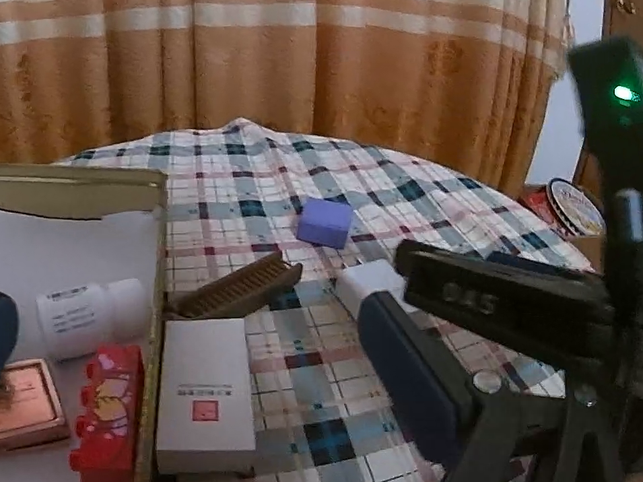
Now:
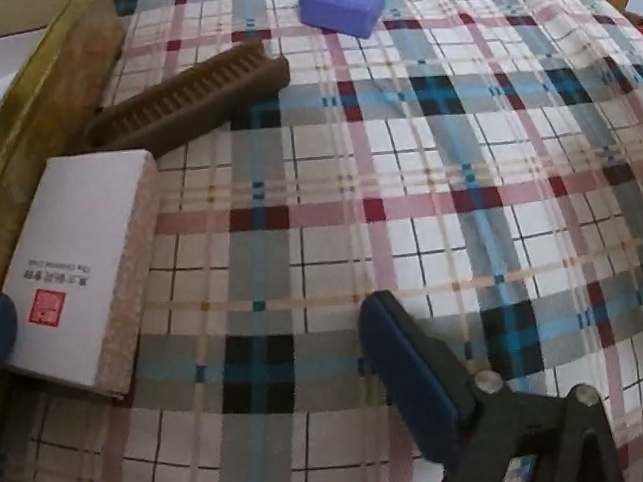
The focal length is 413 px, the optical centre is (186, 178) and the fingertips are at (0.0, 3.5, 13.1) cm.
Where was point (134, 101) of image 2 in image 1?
[205, 289]
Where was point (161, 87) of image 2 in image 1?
[221, 281]
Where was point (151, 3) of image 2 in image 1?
[179, 214]
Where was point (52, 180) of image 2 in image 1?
[175, 335]
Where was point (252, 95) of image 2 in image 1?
[279, 289]
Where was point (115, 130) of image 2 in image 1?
[196, 307]
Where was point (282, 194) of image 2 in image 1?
[313, 346]
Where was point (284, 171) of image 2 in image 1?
[311, 333]
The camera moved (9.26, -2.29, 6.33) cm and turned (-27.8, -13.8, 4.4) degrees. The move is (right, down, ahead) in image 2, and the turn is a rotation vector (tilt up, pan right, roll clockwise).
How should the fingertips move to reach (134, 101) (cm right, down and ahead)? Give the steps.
Same point in image 1: (205, 289)
Lens distortion: small
Corrected for the turn = (205, 289) rotated by (27.8, 13.8, -4.4) degrees = (310, 78)
Disparity in x = 310 − 134 = 176 px
Pixels from centre = 310 − 186 = 124 px
Depth = (focal length × move right − pixels from centre × move ahead) ÷ disparity = (413 × 9.26 − 124 × 6.33) ÷ 176 = (3824.38 − 784.92) ÷ 176 = 3039.46 ÷ 176 = 17.3 cm
Right of the camera = (x − centre x) × depth ÷ focal length = (134 − 186) × 17.3 ÷ 413 = -2.2 cm
Down from the camera = (y − centre y) × depth ÷ focal length = (101 − 178) × 17.3 ÷ 413 = -3.2 cm
From the fingertips = (right, down, depth) − fingertips = (-2.2, -3.2, 17.3) − (0.0, 3.5, 13.1) = (-2.2, -6.7, 4.2) cm
Between the fingers? no
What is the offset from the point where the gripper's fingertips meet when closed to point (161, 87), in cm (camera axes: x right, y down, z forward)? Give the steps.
Same point in image 1: (221, 281)
Lens distortion: small
Corrected for the turn = (221, 281) rotated by (27.8, 13.8, -4.4) degrees = (328, 68)
Disparity in x = 328 − 161 = 167 px
Pixels from centre = 328 − 186 = 142 px
Depth = (focal length × move right − pixels from centre × move ahead) ÷ disparity = (413 × 9.26 − 142 × 6.33) ÷ 167 = (3824.38 − 898.86) ÷ 167 = 2925.52 ÷ 167 = 17.5 cm
Right of the camera = (x − centre x) × depth ÷ focal length = (161 − 186) × 17.5 ÷ 413 = -1.1 cm
Down from the camera = (y − centre y) × depth ÷ focal length = (87 − 178) × 17.5 ÷ 413 = -3.9 cm
From the fingertips = (right, down, depth) − fingertips = (-1.1, -3.9, 17.5) − (0.0, 3.5, 13.1) = (-1.1, -7.4, 4.4) cm
Between the fingers? no
